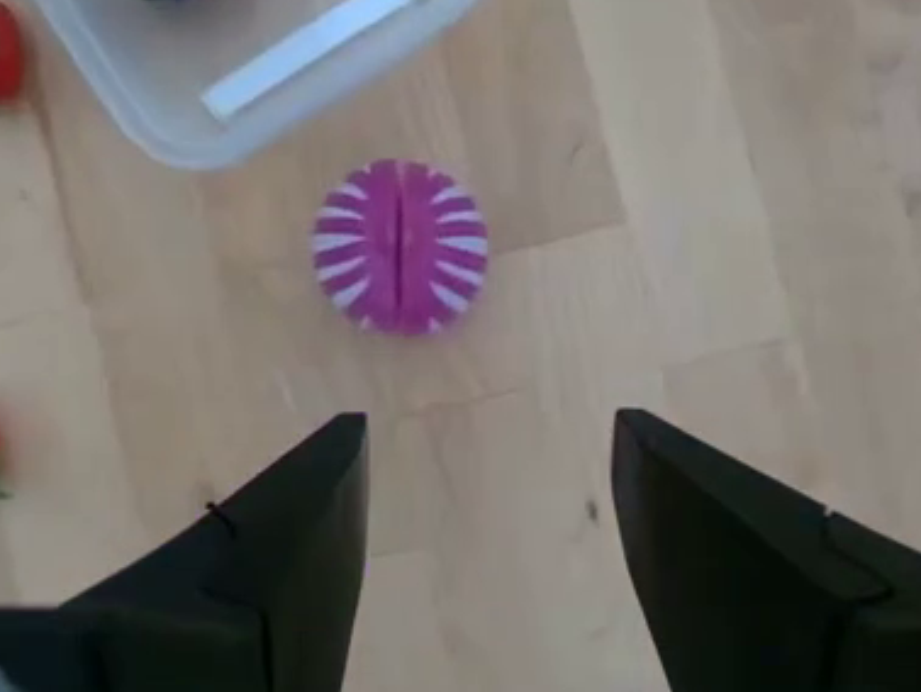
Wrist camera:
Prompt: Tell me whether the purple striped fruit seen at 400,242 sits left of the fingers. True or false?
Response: True

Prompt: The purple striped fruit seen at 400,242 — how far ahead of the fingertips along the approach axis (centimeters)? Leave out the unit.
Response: 12.7

